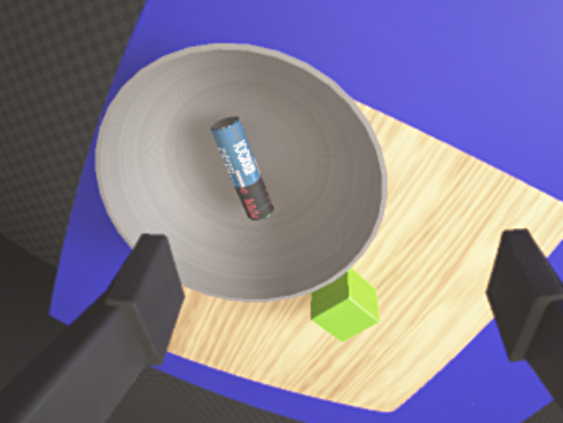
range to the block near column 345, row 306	29 cm
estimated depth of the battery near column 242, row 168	26 cm
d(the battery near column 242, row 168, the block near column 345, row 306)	12 cm
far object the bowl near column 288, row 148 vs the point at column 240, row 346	the point at column 240, row 346
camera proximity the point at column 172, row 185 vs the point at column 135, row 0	the point at column 172, row 185
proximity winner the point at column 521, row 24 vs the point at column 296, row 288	the point at column 521, row 24
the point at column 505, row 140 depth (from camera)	25 cm
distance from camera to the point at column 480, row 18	21 cm
